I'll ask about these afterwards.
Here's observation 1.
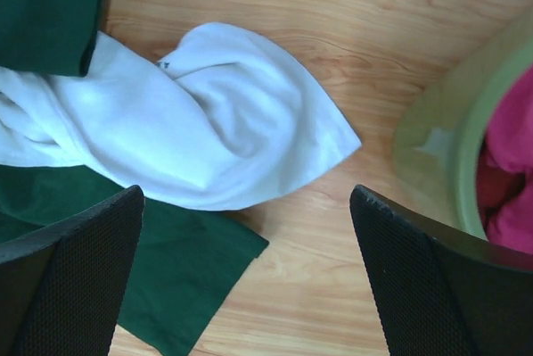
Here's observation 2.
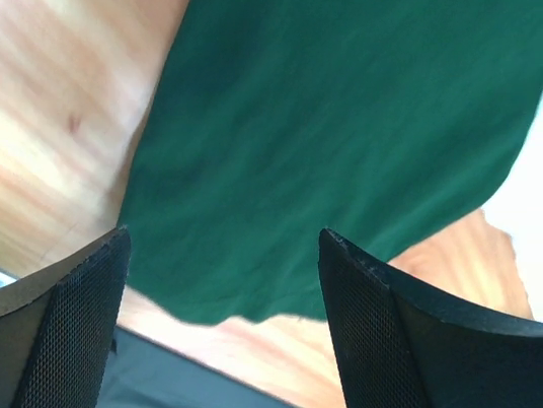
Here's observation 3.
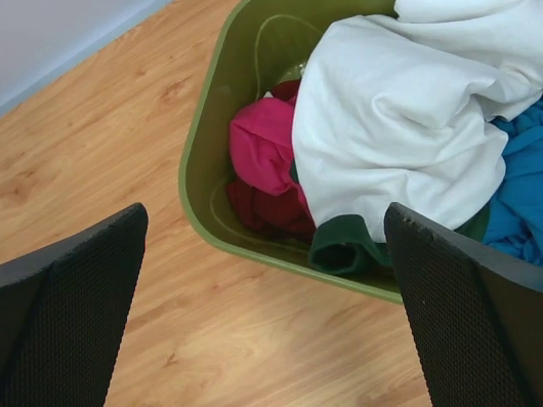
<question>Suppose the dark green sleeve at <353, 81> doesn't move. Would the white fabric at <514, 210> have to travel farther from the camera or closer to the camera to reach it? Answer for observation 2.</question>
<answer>closer</answer>
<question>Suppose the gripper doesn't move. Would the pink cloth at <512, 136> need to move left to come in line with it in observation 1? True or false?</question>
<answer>true</answer>
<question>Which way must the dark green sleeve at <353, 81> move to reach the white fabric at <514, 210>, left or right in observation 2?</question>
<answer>right</answer>
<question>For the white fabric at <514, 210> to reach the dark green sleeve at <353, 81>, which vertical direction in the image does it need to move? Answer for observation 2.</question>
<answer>up</answer>
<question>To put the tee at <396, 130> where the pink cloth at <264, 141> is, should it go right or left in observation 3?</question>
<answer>left</answer>
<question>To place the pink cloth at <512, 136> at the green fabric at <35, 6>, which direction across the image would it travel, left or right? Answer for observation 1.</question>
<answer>left</answer>
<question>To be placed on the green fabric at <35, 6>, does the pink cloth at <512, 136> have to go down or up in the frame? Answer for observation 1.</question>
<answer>up</answer>
